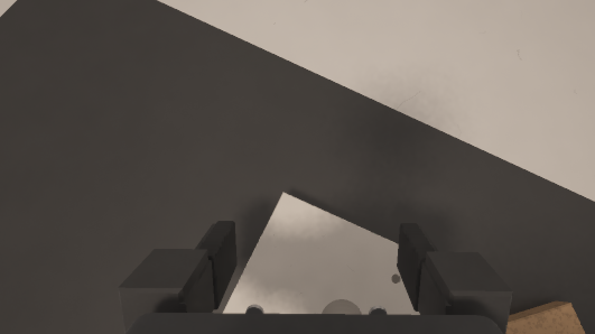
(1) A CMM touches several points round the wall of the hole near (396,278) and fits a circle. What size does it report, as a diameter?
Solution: 0.2 in
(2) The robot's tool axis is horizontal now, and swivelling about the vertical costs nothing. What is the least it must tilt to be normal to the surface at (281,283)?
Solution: 90 degrees
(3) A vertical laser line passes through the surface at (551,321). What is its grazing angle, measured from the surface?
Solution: 90 degrees
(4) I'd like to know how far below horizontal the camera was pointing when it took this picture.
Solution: 72 degrees
